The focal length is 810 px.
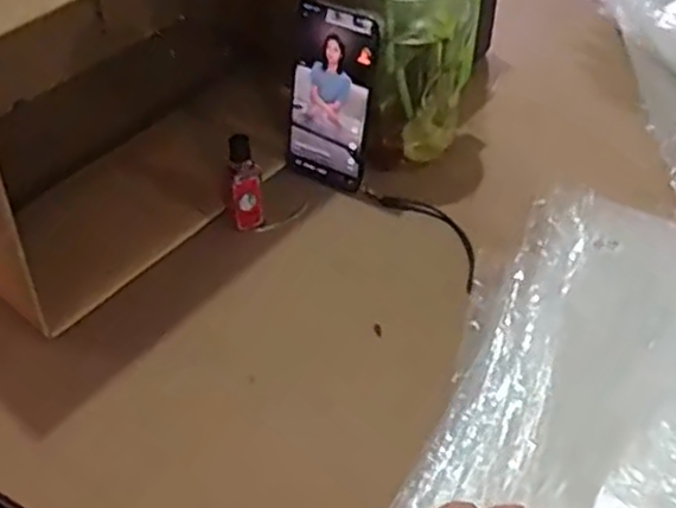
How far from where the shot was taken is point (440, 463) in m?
0.502

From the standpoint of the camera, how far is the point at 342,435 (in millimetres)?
600

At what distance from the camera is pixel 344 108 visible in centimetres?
65.5

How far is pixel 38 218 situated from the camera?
634 millimetres

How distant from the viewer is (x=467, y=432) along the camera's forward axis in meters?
0.511

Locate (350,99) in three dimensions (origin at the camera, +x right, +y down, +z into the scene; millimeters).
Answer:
(9, -126, 649)

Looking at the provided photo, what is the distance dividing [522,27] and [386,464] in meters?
0.527

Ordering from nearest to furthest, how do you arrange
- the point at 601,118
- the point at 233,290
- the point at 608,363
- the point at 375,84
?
the point at 608,363 < the point at 233,290 < the point at 375,84 < the point at 601,118

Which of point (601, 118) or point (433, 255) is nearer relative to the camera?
point (433, 255)

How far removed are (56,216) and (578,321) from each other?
0.406 m

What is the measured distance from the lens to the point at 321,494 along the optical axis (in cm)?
59.9

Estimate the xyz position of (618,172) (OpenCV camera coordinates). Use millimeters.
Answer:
(243, -72, 724)

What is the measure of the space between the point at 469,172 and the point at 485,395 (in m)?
0.255

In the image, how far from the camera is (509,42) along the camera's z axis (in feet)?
2.887

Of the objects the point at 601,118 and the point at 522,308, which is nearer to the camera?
the point at 522,308

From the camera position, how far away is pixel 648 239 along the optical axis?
0.593 metres

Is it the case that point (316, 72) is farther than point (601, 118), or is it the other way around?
point (601, 118)

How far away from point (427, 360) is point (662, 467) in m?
0.175

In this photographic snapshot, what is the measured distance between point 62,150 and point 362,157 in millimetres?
282

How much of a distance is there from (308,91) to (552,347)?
11.23 inches

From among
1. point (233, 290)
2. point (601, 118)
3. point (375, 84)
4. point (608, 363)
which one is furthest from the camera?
point (601, 118)

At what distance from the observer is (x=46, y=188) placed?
2.215 ft

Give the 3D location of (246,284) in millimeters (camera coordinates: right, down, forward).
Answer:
(-69, 22, 597)
